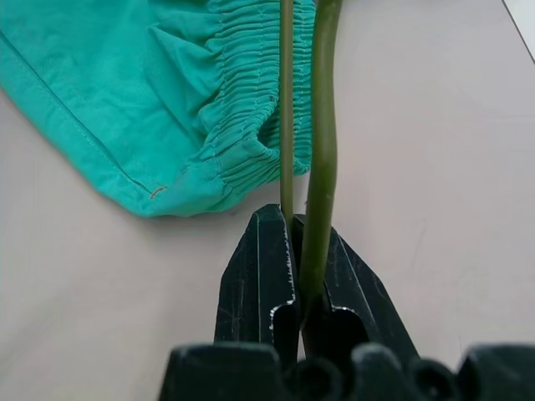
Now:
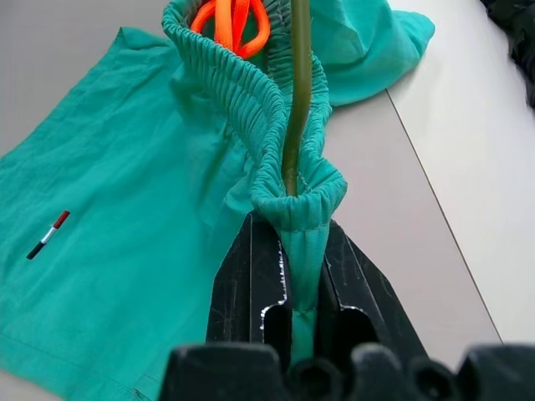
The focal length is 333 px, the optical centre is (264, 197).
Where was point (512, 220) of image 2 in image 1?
out of view
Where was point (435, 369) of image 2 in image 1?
on the gripper
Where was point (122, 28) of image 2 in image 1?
out of view
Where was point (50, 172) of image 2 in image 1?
[31, 18]
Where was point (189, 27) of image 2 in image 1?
out of view
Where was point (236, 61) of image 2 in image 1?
out of view
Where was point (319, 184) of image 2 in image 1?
moved
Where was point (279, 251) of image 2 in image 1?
on the gripper
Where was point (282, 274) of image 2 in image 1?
on the gripper
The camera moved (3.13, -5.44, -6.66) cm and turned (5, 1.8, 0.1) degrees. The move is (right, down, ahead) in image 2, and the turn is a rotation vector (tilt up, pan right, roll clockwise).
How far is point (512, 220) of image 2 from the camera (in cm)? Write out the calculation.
In image 1: out of view, so can't triangulate
Depth ≈ 30.3 cm
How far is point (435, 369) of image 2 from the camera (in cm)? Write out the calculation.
In image 1: it moves with the camera, so can't triangulate
Depth ≈ 5.2 cm
